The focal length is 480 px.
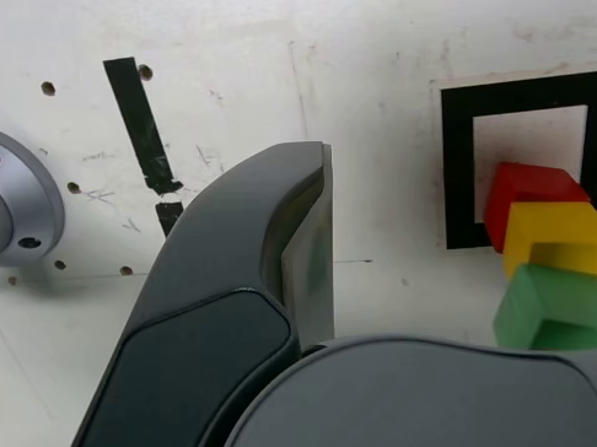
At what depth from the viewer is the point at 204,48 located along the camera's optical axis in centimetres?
26.5

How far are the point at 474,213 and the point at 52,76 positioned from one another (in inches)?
10.60

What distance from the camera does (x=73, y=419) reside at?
44.0cm

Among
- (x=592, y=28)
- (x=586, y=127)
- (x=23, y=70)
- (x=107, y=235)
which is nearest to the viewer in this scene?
(x=592, y=28)

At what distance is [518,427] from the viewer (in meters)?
0.053

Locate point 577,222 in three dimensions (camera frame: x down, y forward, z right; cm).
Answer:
(0.0, 21.7, 13.0)

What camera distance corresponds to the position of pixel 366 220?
0.308 meters

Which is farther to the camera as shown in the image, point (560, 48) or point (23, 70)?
point (23, 70)

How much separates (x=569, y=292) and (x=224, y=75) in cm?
20.7

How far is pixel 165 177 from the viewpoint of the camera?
1.013 feet

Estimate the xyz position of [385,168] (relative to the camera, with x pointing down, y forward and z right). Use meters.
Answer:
(-0.033, 0.289, 0.053)

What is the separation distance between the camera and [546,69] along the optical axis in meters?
0.249

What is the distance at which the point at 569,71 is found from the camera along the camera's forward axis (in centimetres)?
24.8

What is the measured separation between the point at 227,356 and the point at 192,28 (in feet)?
0.771

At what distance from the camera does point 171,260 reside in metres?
0.085

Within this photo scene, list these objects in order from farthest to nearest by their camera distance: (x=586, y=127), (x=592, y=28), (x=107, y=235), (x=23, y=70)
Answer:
(x=107, y=235)
(x=23, y=70)
(x=586, y=127)
(x=592, y=28)

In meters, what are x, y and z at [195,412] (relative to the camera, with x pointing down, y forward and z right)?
(0.024, 0.062, -0.013)

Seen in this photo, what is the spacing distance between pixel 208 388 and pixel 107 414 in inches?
0.53

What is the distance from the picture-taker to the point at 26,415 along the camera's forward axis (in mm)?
445

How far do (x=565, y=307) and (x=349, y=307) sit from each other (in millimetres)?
172

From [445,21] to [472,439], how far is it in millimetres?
237

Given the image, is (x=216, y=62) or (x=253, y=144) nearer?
(x=216, y=62)

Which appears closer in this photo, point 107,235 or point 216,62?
point 216,62
